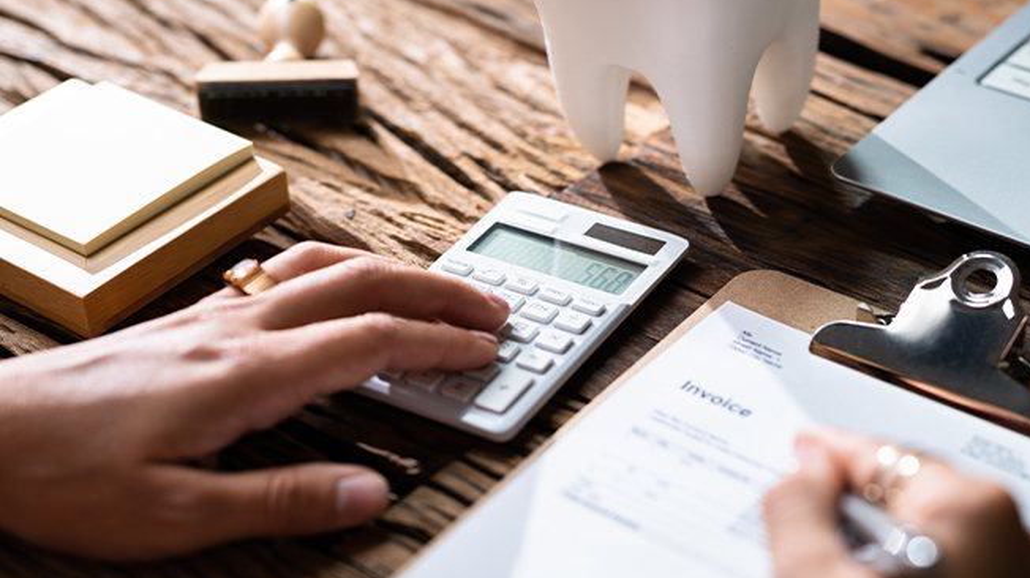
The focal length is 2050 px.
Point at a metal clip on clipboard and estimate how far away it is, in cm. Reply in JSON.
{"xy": [953, 343], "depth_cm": 83.0}
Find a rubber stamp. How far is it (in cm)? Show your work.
Pixel: (281, 73)
Edges: (198, 98), (354, 62)
Size in pixels = sqrt((354 - 198)^2 + (98 - 62)^2) = 160 px
Real size ≈ 8.1 cm
Distance from the camera = focal length * real size / size in pixels = 2050 * 8.1 / 160 = 103.8 cm
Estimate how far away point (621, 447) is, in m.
0.798
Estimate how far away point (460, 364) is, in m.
0.825
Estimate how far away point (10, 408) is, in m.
0.775
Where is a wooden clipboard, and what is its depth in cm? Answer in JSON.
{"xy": [822, 310], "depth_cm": 87.6}
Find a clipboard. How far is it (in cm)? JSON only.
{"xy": [523, 484], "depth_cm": 78.3}
